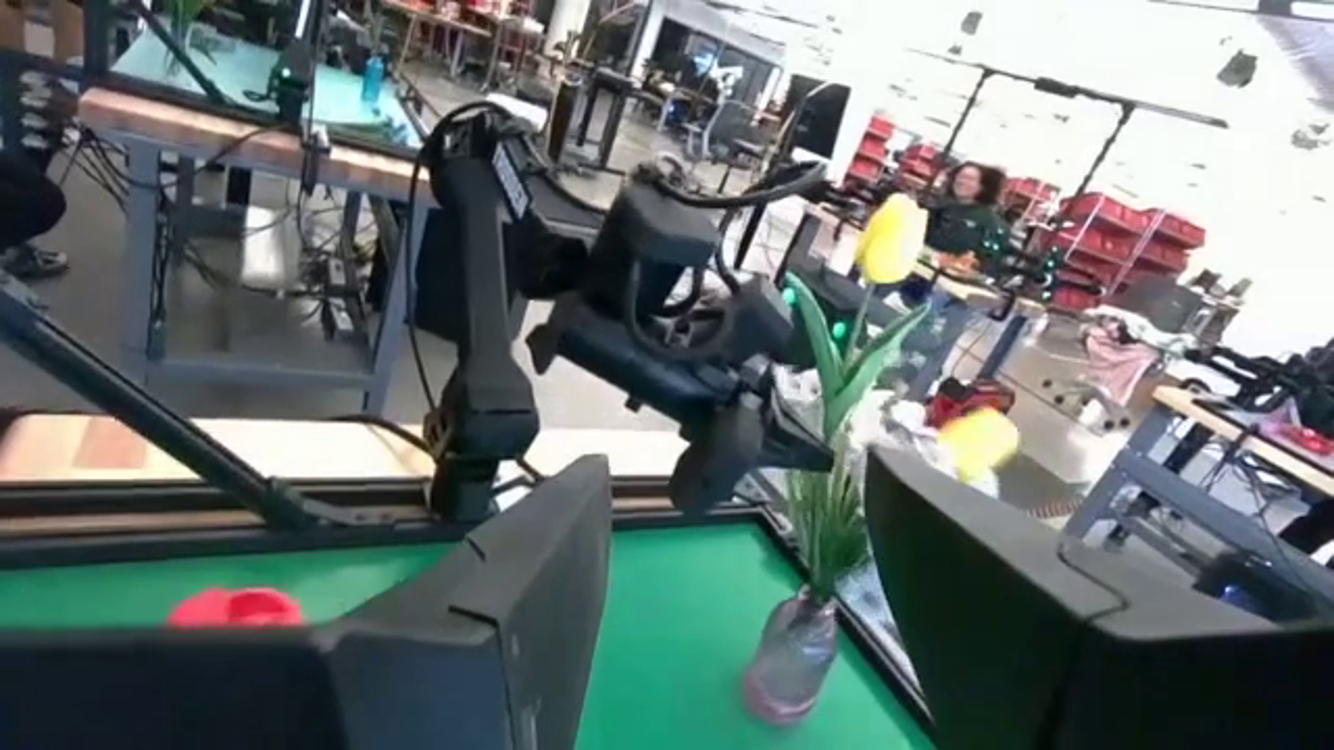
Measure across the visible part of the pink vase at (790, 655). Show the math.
True size ≈ 5.8 cm
Opposite edges: (762, 642), (828, 672)
Size in the image = √((828 - 762)² + (672 - 642)²) = 72 px
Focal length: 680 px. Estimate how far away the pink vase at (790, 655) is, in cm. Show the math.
Depth = focal length × true size / size in the image = 680 × 5.8 / 72 = 54.8 cm
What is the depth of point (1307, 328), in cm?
387.3
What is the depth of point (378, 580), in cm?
58.3
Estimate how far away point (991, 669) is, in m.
0.072
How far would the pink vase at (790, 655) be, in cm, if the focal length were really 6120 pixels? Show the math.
Depth = focal length × true size / size in the image = 6120 × 5.8 / 72 = 493.0 cm
